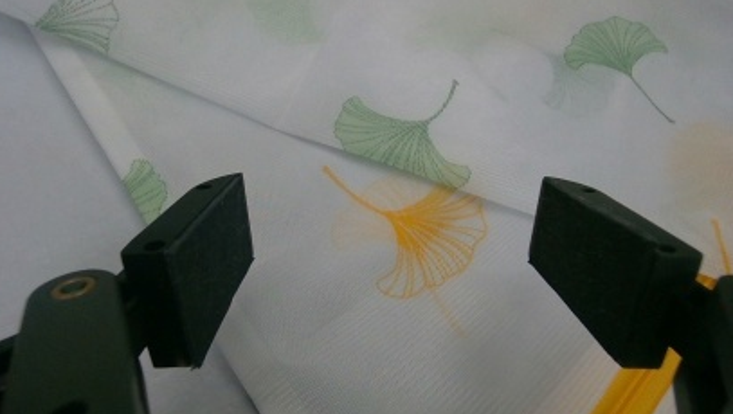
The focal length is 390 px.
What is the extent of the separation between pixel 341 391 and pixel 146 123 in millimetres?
115

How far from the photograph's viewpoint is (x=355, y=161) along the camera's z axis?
145mm

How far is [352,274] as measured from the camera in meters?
0.123

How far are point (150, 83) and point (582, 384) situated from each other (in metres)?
0.182

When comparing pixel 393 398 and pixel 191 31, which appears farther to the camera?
pixel 191 31

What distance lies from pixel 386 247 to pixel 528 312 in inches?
1.94

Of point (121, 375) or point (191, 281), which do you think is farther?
point (191, 281)

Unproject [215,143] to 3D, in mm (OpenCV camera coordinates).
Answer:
(-55, -23, 142)

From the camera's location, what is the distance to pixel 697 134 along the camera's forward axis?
0.555ft

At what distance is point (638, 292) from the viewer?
73mm

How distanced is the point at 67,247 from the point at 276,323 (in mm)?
68

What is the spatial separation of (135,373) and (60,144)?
0.400ft

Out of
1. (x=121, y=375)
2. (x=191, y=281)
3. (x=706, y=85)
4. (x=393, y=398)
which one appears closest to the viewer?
(x=121, y=375)

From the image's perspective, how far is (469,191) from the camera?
143mm

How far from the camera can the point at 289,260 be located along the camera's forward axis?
123 millimetres

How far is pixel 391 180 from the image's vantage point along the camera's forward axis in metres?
0.142

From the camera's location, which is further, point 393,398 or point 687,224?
point 687,224

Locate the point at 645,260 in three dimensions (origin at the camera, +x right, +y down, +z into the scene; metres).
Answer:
(0.052, 0.010, 0.072)

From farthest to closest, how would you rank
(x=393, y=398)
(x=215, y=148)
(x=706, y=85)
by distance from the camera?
1. (x=706, y=85)
2. (x=215, y=148)
3. (x=393, y=398)

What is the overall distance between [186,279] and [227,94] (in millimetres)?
104

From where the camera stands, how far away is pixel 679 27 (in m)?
0.204

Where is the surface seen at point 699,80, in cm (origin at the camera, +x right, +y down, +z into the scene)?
(16.0, -6.1, 18.6)

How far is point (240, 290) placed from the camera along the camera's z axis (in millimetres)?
117
